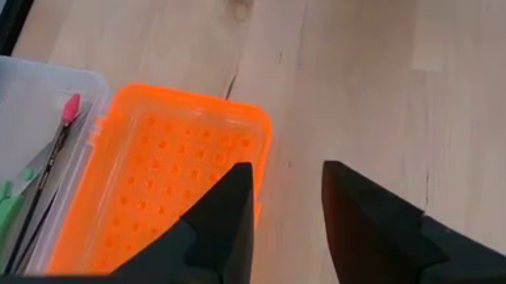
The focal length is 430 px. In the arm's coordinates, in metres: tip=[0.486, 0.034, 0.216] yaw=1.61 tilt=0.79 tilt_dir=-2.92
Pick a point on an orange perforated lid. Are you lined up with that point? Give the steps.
Orange perforated lid: pixel (176, 135)
Where the gripper would land if it went straight down: (321, 257)
Gap right in the image ≈ -0.112 m
Gap up in the image ≈ 0.096 m
Image right, in the arm's axes = (cos(yaw), sin(yaw)) = (cos(1.61), sin(1.61)) = (-0.039, 0.999)
Image up, in the arm's axes = (-sin(yaw), cos(yaw)) = (-0.999, -0.039)
Move = gap right × image right + gap up × image up = -0.112 × (-0.039, 0.999) + 0.096 × (-0.999, -0.039) = (-0.092, -0.116) m
Target = tip + move = (0.486, 0.034) + (-0.092, -0.116) = (0.394, -0.082) m
Distance to move = √((-0.092)² + (-0.116)²) = 0.148 m
Lined up (within 0.02 m)? 0.148 ≥ 0.02, so no
